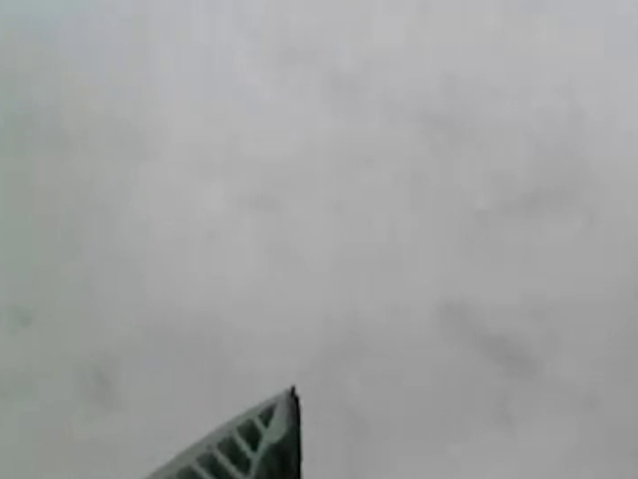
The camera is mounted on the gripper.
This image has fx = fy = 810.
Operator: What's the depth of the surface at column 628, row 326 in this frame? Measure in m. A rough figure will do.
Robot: Roughly 0.15 metres
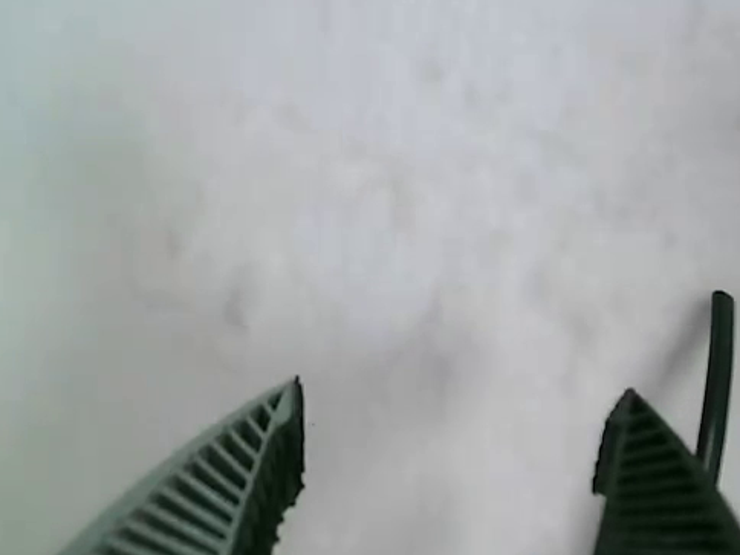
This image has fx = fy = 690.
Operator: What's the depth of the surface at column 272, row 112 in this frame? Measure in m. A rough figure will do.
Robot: Roughly 0.20 metres
